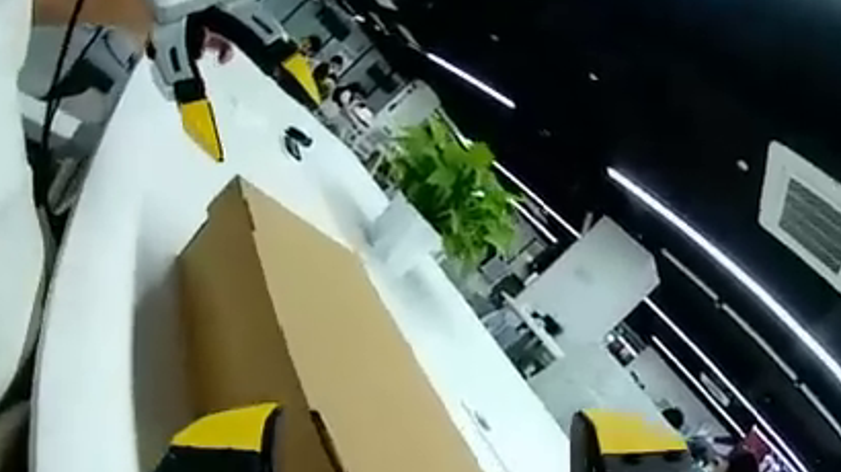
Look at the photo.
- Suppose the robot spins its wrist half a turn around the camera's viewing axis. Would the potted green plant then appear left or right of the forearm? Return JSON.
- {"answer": "left"}
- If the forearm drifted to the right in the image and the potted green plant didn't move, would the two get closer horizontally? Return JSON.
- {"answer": "yes"}
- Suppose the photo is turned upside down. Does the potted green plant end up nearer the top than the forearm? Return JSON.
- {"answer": "yes"}
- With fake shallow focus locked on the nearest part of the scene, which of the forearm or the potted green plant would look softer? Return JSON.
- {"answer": "the potted green plant"}
